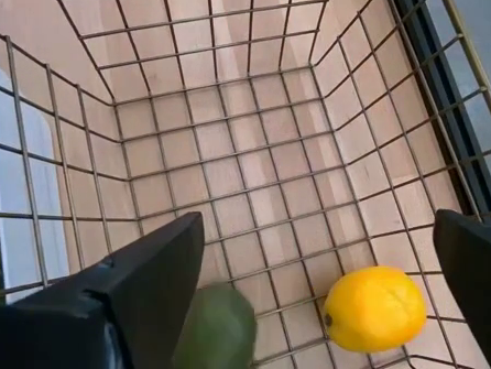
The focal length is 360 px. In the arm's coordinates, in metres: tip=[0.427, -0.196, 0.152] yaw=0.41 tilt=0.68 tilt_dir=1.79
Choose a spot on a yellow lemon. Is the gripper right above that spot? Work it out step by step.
Yellow lemon: at (375, 309)
Going straight down, the gripper lands at: (264, 263)
Offset right in the image ≈ 0.060 m
Offset up in the image ≈ -0.028 m
Image right, in the arm's axes = (cos(yaw), sin(yaw)) = (cos(0.41), sin(0.41)) = (0.917, 0.399)
Image up, in the arm's axes = (-sin(yaw), cos(yaw)) = (-0.399, 0.917)
Move = offset right × image right + offset up × image up = 0.060 × (0.917, 0.399) + (-0.028) × (-0.399, 0.917) = (0.066, -0.002) m
New position = tip + move = (0.427, -0.196) + (0.066, -0.002) = (0.493, -0.198) m
Length of the move = √(0.066² + (-0.002)²) = 0.066 m
Lined up (within 0.02 m)? 0.066 ≥ 0.02, so no
